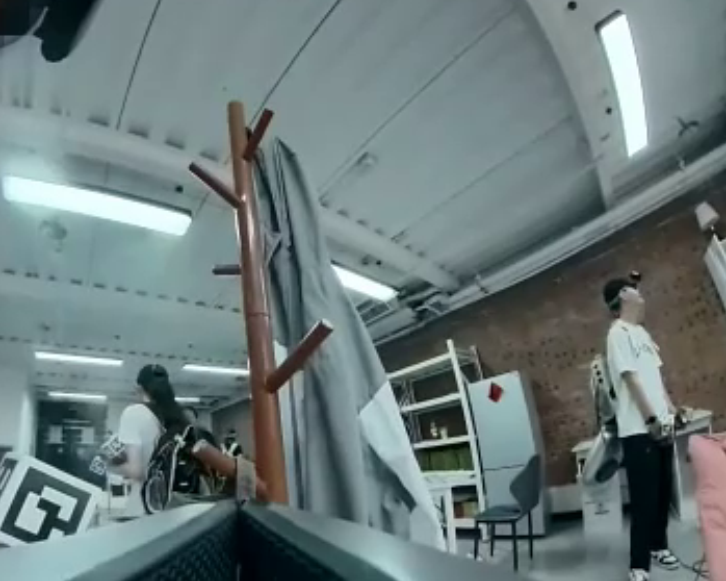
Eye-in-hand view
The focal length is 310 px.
Find the depth of the coat stand at pixel <250, 323>. -> The depth is 1.2 ft.
please estimate depth for the point at <142, 342> -> Close to 11.8 ft.
How far off is the point at <498, 554> from whoever took this picture? -> Somewhere near 7.5 ft.
